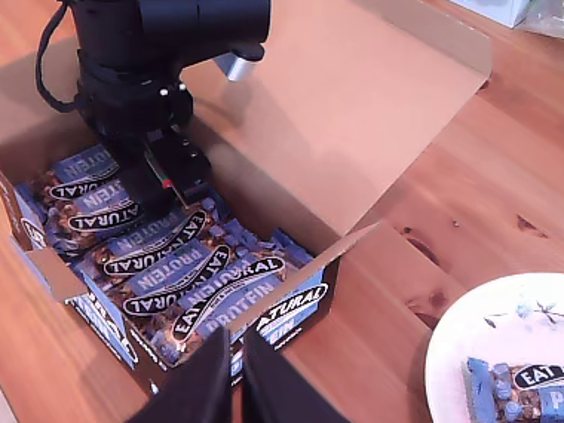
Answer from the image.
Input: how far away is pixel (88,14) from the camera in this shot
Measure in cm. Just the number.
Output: 36.1
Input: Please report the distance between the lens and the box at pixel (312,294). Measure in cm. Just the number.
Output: 44.0
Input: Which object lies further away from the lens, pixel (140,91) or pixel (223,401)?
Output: pixel (140,91)
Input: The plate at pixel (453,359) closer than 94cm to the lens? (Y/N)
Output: Y.
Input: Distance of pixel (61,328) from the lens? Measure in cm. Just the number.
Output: 48.0
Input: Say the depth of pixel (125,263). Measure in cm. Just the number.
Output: 48.5
